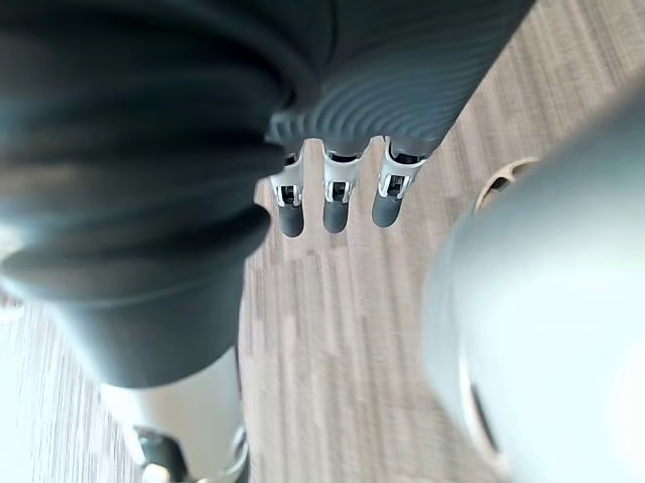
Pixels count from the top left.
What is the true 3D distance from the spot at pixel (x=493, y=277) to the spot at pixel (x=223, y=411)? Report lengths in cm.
about 11.5 cm
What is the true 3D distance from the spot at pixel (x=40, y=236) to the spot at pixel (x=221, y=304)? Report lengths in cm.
about 3.3 cm
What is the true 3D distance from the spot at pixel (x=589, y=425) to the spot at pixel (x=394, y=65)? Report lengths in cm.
about 12.7 cm
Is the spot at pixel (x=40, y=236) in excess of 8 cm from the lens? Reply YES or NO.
NO
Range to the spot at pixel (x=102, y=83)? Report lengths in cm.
about 4.0 cm
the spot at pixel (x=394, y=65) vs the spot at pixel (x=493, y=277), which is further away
the spot at pixel (x=493, y=277)
